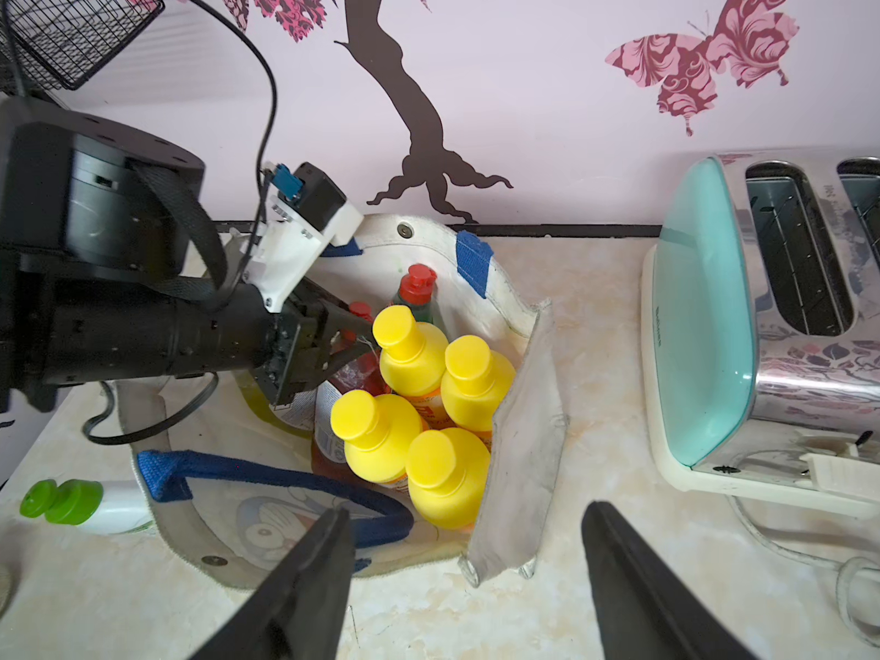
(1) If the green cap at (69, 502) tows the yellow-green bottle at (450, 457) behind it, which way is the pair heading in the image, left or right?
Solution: left
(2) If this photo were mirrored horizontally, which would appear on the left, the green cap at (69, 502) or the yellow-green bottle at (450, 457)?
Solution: the yellow-green bottle
